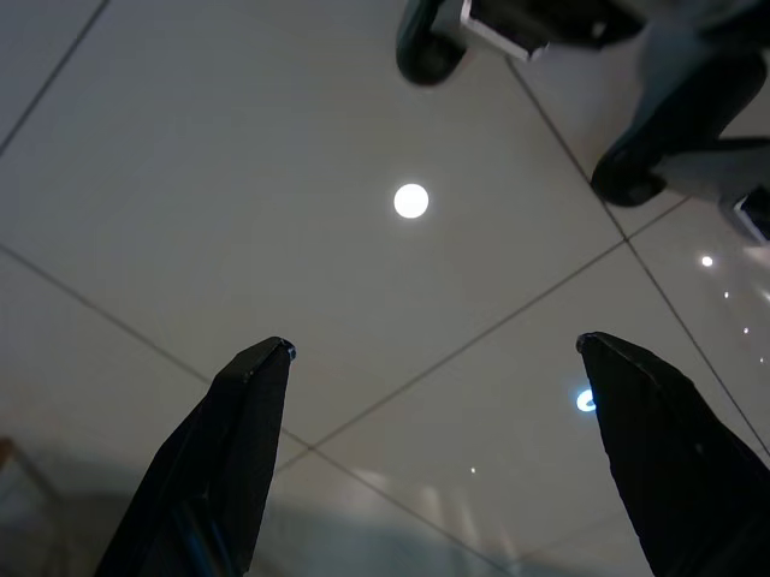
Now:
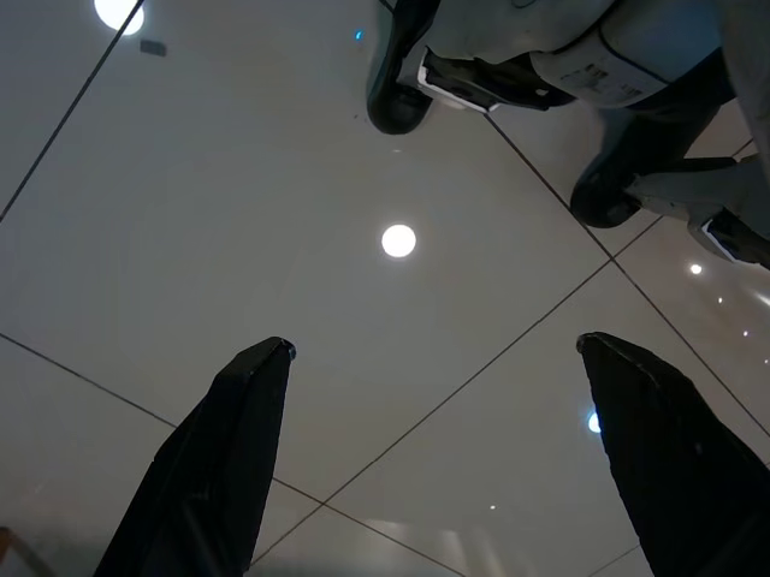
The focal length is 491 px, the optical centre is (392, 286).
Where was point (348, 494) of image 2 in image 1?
[335, 443]
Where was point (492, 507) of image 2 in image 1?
[473, 470]
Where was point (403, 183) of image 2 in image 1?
[422, 140]
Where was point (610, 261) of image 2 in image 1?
[624, 242]
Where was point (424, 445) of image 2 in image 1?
[414, 404]
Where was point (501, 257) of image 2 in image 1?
[512, 227]
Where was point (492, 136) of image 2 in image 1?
[519, 100]
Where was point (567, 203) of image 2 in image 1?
[588, 177]
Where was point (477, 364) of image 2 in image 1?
[475, 332]
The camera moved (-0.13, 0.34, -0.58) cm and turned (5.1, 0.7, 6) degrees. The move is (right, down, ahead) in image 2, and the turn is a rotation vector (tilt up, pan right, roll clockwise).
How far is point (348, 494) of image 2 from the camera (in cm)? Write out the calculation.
Same point in image 1: (335, 443)
Lens distortion: small
Corrected for the turn = (335, 443) rotated by (-5.1, -0.7, -6) degrees = (347, 499)
Disparity in y = 499 − 494 = 5 px, too small to triangulate
Depth by eye ≈ 75.6 cm
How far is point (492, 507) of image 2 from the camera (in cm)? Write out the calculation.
Same point in image 1: (473, 470)
Lens distortion: small
Corrected for the turn = (473, 470) rotated by (-5.1, -0.7, -6) degrees = (492, 511)
Disparity in y = 511 − 507 = 4 px, too small to triangulate
Depth by eye ≈ 81.5 cm
